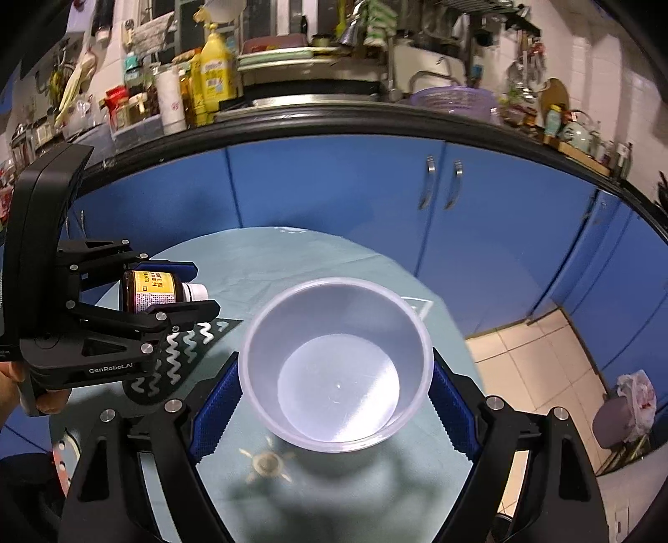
Distance of point (447, 346) from the lens? Report lengths in inches.
10.1
Quick one: depth of point (264, 383)? Report lengths in inches.
4.7
What's the depth to point (379, 337)? Report lengths in inches.
5.5
